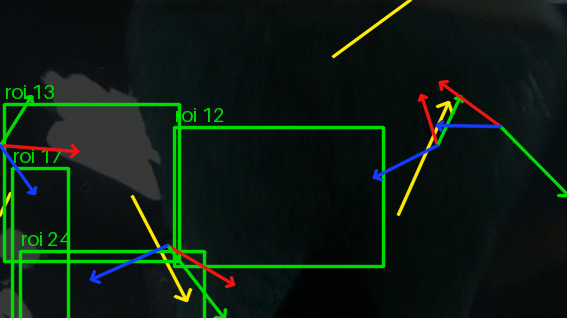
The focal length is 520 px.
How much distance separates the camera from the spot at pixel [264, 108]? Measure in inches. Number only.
3.2
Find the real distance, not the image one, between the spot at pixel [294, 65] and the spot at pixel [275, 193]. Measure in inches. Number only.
0.9
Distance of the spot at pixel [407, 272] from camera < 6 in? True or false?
True.
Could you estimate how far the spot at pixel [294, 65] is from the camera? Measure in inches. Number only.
3.0
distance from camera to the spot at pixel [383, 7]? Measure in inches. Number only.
2.9
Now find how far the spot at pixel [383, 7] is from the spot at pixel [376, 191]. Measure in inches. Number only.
1.2
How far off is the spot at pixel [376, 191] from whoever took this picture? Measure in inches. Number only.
3.3
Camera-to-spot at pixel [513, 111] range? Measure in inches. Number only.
3.2
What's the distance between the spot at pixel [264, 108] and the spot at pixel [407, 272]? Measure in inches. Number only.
1.5
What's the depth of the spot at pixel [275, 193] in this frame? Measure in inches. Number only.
3.4
